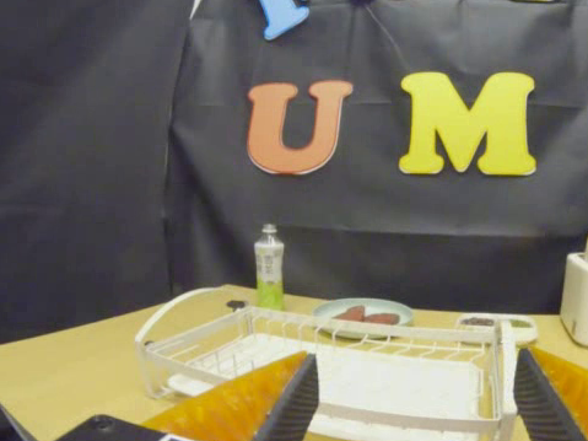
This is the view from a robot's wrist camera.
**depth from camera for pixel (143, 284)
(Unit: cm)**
107.8cm

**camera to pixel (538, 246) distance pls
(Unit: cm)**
80.9cm

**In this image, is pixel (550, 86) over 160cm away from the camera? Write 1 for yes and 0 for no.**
0

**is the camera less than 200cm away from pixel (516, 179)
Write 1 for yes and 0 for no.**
1

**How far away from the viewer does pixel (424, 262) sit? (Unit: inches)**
36.6in

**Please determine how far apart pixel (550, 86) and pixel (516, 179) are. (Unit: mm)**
307mm

